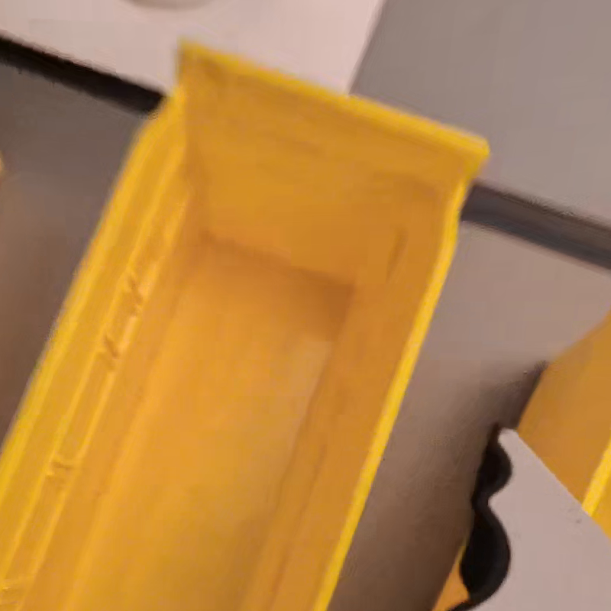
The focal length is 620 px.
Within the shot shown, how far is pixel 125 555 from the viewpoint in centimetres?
24.8

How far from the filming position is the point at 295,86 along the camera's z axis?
220 millimetres

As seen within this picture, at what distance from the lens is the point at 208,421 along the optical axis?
27.7 cm

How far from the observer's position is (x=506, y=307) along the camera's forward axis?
32.3 centimetres

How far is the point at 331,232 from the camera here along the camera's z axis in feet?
0.915

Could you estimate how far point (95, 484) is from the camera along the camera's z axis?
0.796 ft
